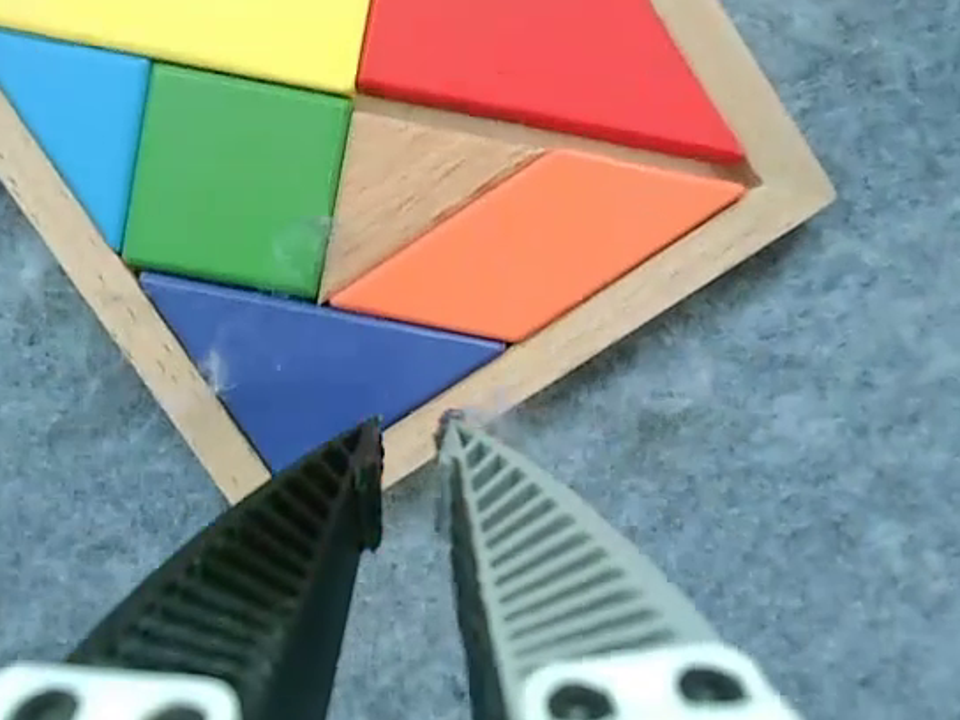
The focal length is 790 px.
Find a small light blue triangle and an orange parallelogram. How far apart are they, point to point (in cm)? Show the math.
Small light blue triangle: at (67, 97), depth ≈ 13.8 cm
Orange parallelogram: at (539, 240), depth ≈ 14.0 cm
Difference across the image ≈ 8.5 cm
Depth difference = 14.0 - 13.8 = 0.2 cm
Distance = √(difference across the image² + depth difference²) = √(8.5² + 0.2²) = 8.5 cm
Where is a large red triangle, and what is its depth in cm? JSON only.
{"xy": [528, 11], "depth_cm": 13.6}
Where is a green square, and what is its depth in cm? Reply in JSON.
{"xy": [237, 170], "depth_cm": 13.9}
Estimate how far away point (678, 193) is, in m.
0.139
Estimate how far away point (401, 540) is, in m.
0.154
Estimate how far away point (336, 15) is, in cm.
13.7
